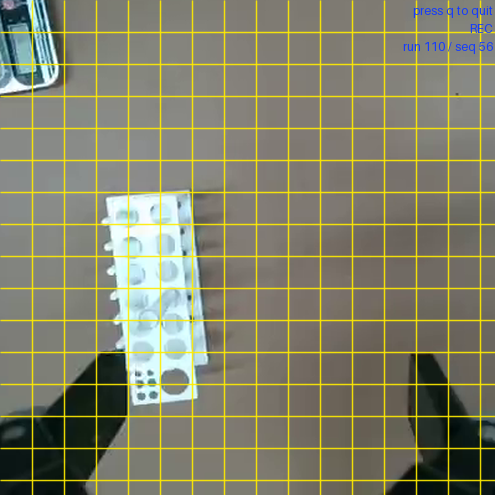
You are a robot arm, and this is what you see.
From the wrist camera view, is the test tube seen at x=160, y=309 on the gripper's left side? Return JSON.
{"value": true}
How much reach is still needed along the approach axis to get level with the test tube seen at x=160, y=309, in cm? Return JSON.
{"value_cm": 34}
